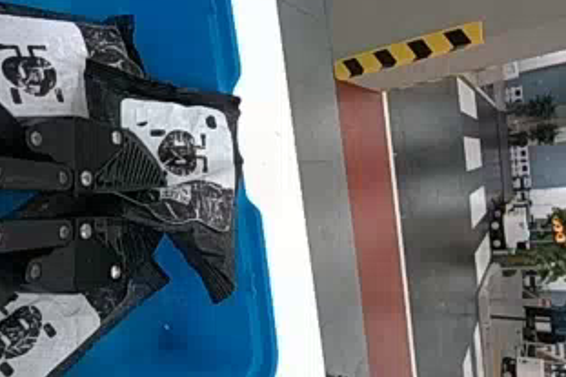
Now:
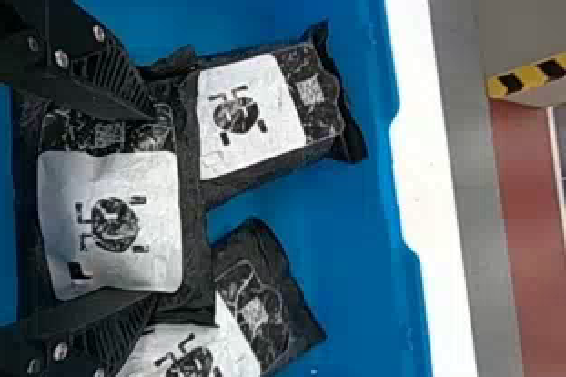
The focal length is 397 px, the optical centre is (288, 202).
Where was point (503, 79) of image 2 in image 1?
[347, 63]
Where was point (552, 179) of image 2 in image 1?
[386, 154]
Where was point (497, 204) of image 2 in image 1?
[342, 176]
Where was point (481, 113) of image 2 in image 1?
[328, 94]
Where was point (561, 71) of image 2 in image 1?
[392, 61]
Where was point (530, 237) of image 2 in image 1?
[368, 205]
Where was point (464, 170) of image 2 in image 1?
[315, 145]
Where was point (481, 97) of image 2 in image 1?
[329, 79]
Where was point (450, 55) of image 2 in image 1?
[302, 36]
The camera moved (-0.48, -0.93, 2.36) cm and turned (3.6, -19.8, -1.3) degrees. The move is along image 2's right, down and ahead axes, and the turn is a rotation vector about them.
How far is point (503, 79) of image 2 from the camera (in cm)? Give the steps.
Same point in image 1: (347, 63)
Lens distortion: small
Corrected for the turn = (347, 63) rotated by (-3.6, 19.8, 1.3) degrees = (502, 79)
Parallax in x = 502 - 503 = -1 px, too small to triangulate
Depth ≈ 206.4 cm
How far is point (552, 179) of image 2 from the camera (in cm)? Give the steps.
Same point in image 1: (386, 154)
Lens distortion: small
Corrected for the turn = (386, 154) rotated by (-3.6, 19.8, 1.3) degrees = (552, 178)
Parallax in y = 178 - 179 = -1 px, too small to triangulate
Depth ≈ 265.4 cm
